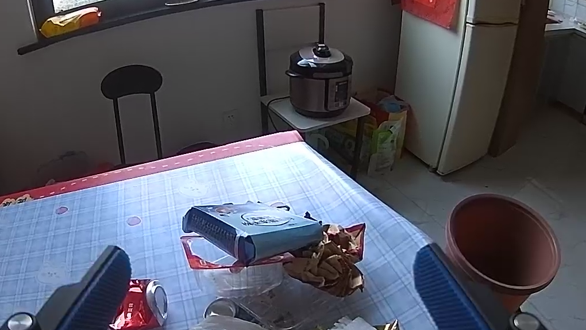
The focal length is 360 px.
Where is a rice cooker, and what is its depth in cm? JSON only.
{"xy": [319, 81], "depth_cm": 141.6}
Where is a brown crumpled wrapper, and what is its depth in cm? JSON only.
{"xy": [331, 259], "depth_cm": 41.2}
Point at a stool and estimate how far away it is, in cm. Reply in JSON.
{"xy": [132, 82], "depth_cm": 124.0}
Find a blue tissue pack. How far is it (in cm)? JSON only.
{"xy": [250, 230], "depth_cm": 39.4}
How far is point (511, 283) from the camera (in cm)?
63.6
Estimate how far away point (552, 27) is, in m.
1.92
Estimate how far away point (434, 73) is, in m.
1.65
